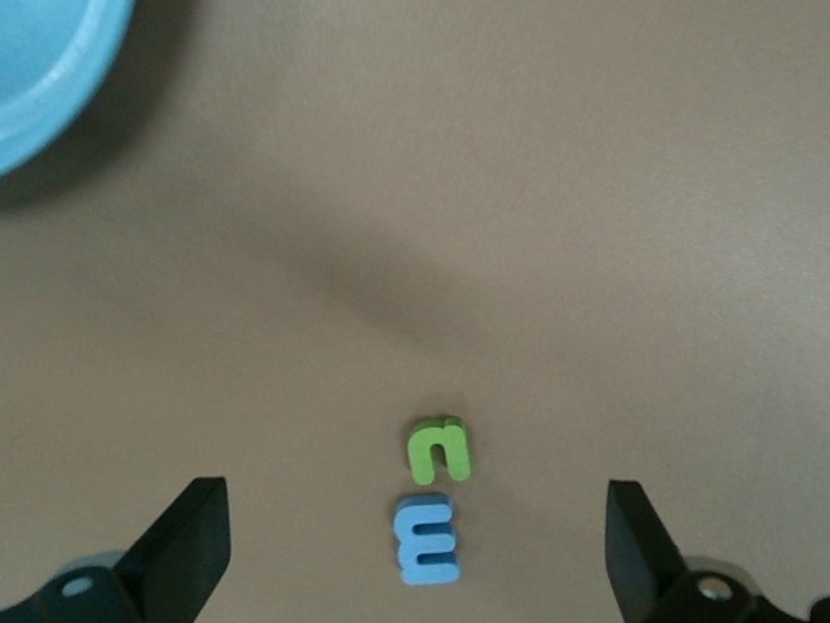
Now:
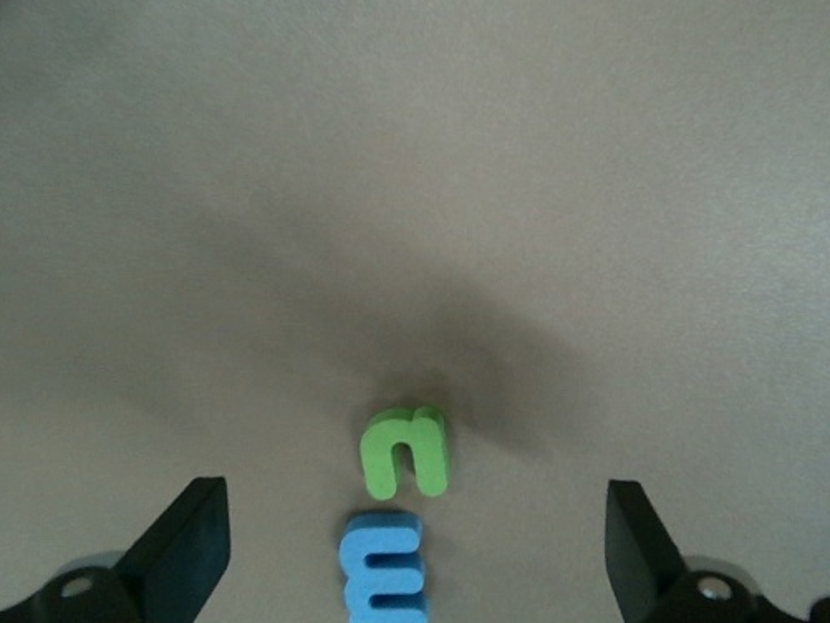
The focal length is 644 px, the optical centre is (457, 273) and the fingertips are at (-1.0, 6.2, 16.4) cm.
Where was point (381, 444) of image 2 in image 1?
[423, 445]
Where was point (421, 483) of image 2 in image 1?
[451, 472]
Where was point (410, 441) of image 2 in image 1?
[442, 442]
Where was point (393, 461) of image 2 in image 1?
[431, 457]
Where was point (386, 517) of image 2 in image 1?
[427, 498]
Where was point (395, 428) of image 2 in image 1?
[432, 433]
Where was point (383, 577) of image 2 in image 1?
[426, 541]
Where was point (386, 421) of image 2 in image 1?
[425, 429]
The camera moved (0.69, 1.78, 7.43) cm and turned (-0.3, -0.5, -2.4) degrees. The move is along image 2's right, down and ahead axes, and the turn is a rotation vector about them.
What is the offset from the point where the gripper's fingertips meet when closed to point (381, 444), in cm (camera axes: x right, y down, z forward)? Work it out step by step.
In image 1: (423, 445)
Lens distortion: small
Corrected for the turn = (423, 445) rotated by (0.3, 0.5, 2.4) degrees = (422, 440)
Parallax in x = 422 - 381 = 41 px
Pixels from centre = 422 - 457 = -35 px
Depth = (focal length * move right - pixels from centre * move ahead) / parallax = (644 * 0.69 - (-35) * 7.43) / 41 = (444.36 - (-260.05)) / 41 = 704.41 / 41 = 17.2 cm
Right of the camera = (x - centre x) * depth / focal length = (381 - 457) * 17.2 / 644 = -2.0 cm
Down from the camera = (y - centre y) * depth / focal length = (444 - 273) * 17.2 / 644 = 4.6 cm
Offset = (right, down, depth) - fingertips = (-2.0, 4.6, 17.2) - (-1.0, 6.2, 16.4) = (-1.0, -1.6, 0.8) cm
Would the fingertips close on that exact spot? maybe
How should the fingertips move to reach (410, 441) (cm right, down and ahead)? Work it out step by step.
In image 1: (442, 442)
Lens distortion: small
Corrected for the turn = (442, 442) rotated by (0.3, 0.5, 2.4) degrees = (441, 438)
Parallax in x = 441 - 410 = 31 px
Pixels from centre = 441 - 457 = -16 px
Depth = (focal length * move right - pixels from centre * move ahead) / parallax = (644 * 0.69 - (-16) * 7.43) / 31 = (444.36 - (-118.88)) / 31 = 563.24 / 31 = 18.2 cm
Right of the camera = (x - centre x) * depth / focal length = (410 - 457) * 18.2 / 644 = -1.3 cm
Down from the camera = (y - centre y) * depth / focal length = (441 - 273) * 18.2 / 644 = 4.7 cm
Offset = (right, down, depth) - fingertips = (-1.3, 4.7, 18.2) - (-1.0, 6.2, 16.4) = (-0.3, -1.5, 1.8) cm
Would the fingertips close on that exact spot? no
